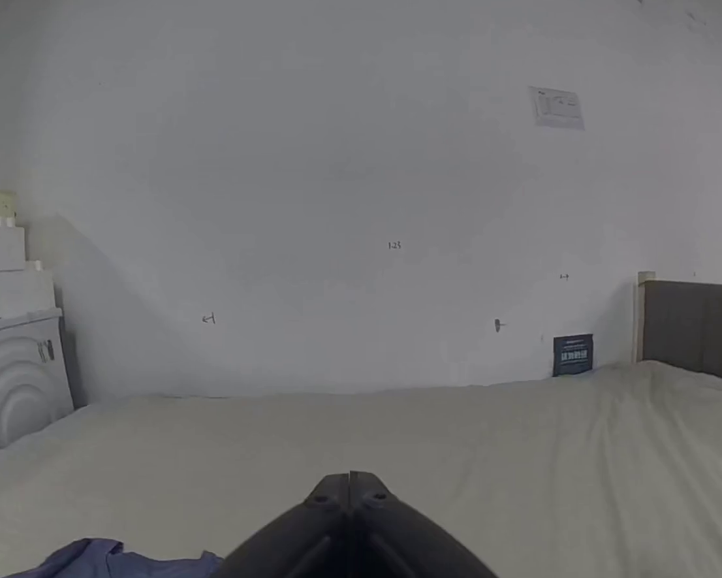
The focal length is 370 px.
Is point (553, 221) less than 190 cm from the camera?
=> yes
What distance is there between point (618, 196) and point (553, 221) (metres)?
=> 0.34 m
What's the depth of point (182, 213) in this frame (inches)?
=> 47 in
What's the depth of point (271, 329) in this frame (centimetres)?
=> 120 cm
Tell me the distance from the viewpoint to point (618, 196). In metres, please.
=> 1.19 m
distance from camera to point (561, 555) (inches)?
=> 14 in
